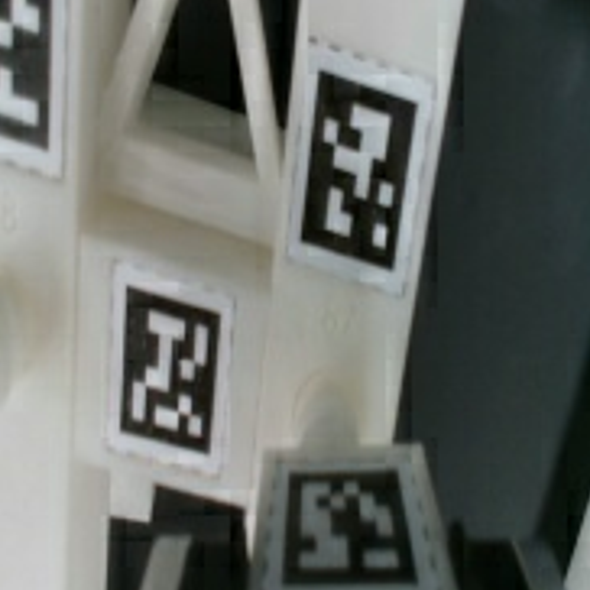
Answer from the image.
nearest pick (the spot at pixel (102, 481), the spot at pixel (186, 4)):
The spot at pixel (102, 481).
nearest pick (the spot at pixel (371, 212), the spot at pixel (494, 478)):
The spot at pixel (371, 212).
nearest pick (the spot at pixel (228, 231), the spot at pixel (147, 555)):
The spot at pixel (228, 231).
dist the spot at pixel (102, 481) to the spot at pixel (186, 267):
5.1 cm.
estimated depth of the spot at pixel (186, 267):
11.4 cm.
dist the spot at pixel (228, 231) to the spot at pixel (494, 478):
16.2 cm.
